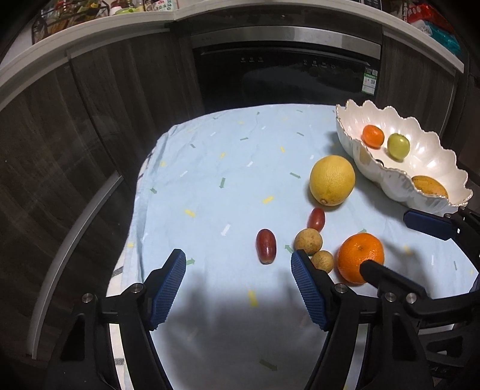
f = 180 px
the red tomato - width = 19 mm
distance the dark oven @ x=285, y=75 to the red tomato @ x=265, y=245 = 521 mm
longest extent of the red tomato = 34 mm
